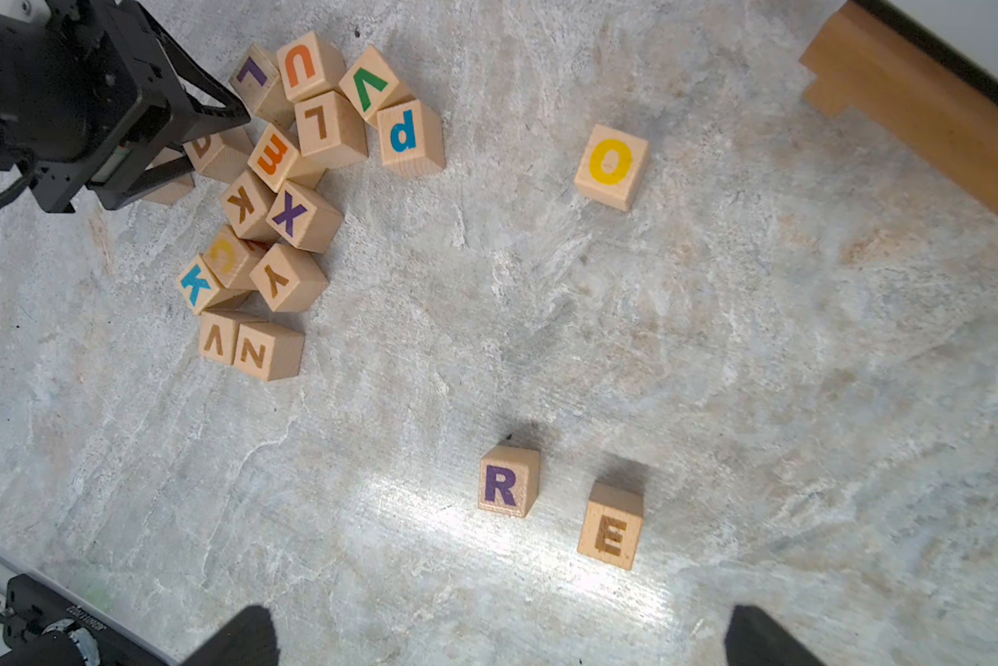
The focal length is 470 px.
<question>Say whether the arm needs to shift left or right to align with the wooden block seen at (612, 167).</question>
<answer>Right.</answer>
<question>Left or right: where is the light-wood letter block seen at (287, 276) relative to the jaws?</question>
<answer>Left.</answer>
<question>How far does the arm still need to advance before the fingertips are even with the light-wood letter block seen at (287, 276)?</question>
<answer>9.1 in.</answer>
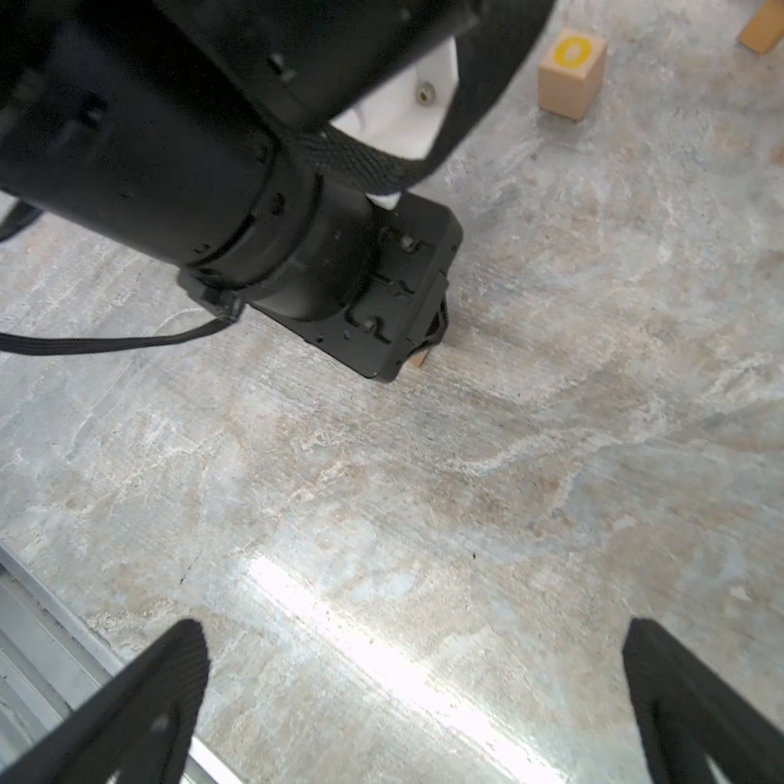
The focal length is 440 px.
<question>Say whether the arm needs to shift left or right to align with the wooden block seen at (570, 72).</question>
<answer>Right.</answer>
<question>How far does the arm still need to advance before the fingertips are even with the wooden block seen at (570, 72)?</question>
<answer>9.6 in.</answer>
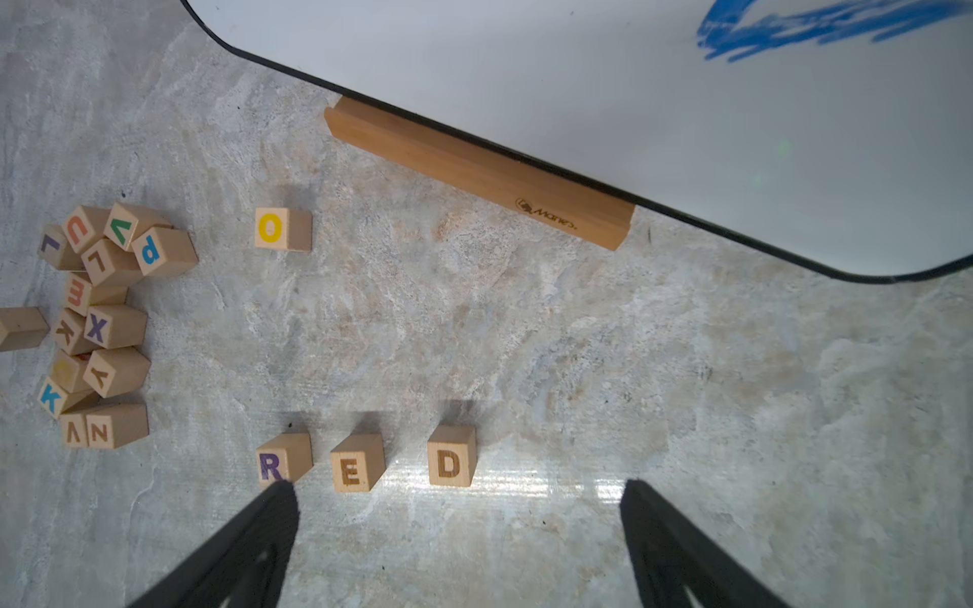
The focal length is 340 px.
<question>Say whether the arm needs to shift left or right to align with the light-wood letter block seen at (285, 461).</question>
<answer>Left.</answer>
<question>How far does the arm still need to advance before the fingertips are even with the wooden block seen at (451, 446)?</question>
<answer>4.3 in.</answer>
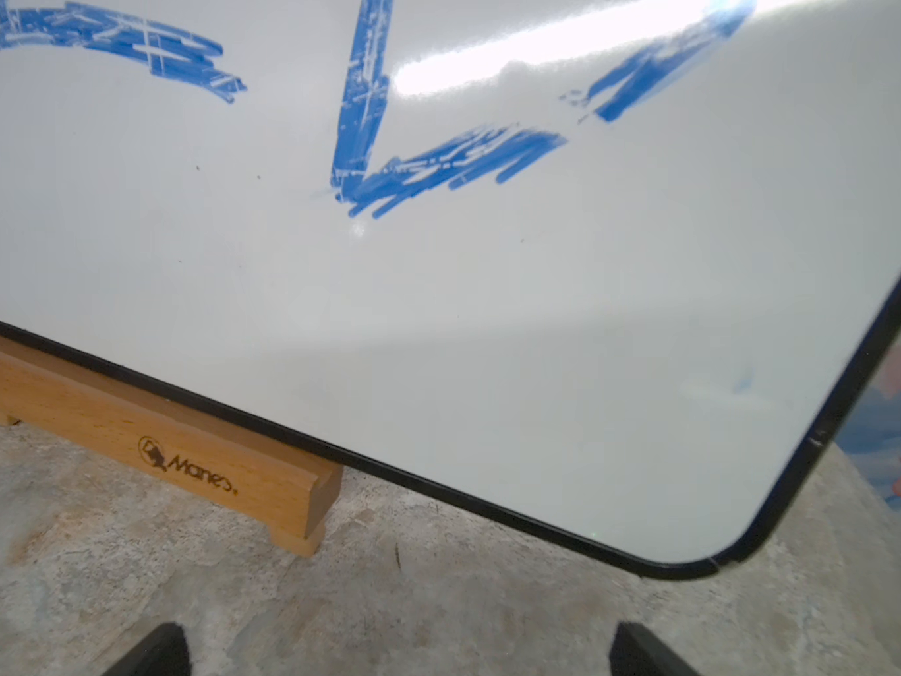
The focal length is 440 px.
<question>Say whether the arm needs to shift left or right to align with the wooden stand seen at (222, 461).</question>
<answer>Left.</answer>
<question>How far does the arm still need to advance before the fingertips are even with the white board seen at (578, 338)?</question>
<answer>1.9 in.</answer>
